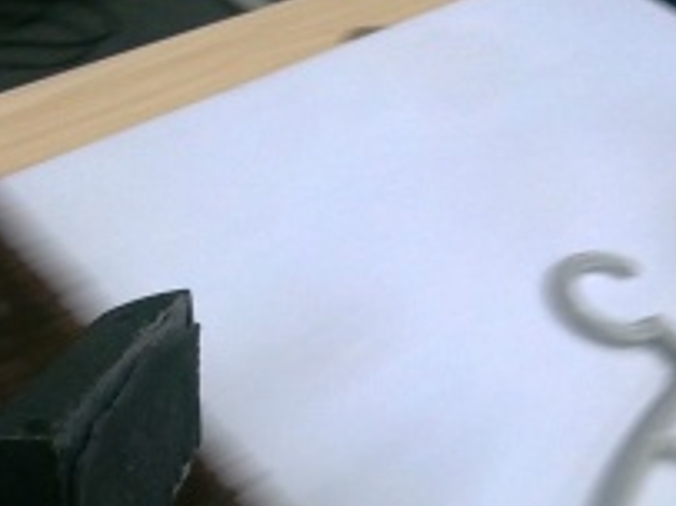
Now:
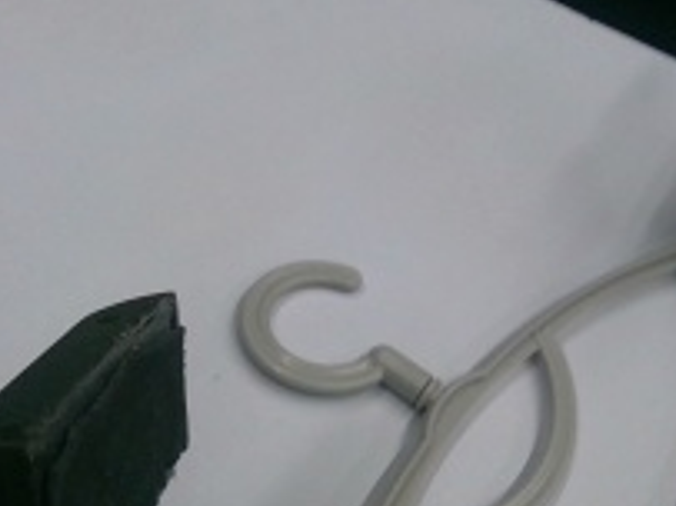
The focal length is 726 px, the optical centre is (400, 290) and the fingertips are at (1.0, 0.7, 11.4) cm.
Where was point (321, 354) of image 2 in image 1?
[613, 315]
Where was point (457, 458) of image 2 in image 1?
out of view
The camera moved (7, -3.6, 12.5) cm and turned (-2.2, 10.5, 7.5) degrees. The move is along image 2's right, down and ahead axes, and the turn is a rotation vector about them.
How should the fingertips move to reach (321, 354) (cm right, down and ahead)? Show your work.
In image 1: (613, 315)
Lens distortion: small
Without the rotation = (613, 315) rotated by (2.2, -10.5, -7.5) degrees = (474, 268)
Shift in x = 474 - 321 = 153 px
Pixels from centre = 474 - 400 = 74 px
Depth = (focal length * move right - pixels from centre * move ahead) / shift = (726 * 7 - 74 * 12.5) / 153 = (5082 - 925) / 153 = 4157 / 153 = 27.2 cm
Right of the camera = (x - centre x) * depth / focal length = (321 - 400) * 27.2 / 726 = -3.0 cm
Down from the camera = (y - centre y) * depth / focal length = (354 - 290) * 27.2 / 726 = 2.4 cm
Offset = (right, down, depth) - fingertips = (-3.0, 2.4, 27.2) - (1.0, 0.7, 11.4) = (-4.0, 1.7, 15.8) cm
Between the fingers? no
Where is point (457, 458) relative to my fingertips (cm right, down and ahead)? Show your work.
In image 1: out of view, so can't triangulate
Estimated depth: about 26.0 cm
Right of the camera = (x - centre x) * depth / focal length = (457 - 400) * 26.0 / 726 = 2.0 cm
Down from the camera = (y - centre y) * depth / focal length = (458 - 290) * 26.0 / 726 = 6.0 cm
Offset = (right, down, depth) - fingertips = (2.0, 6.0, 26.0) - (1.0, 0.7, 11.4) = (1.0, 5.3, 14.6) cm
Between the fingers? no
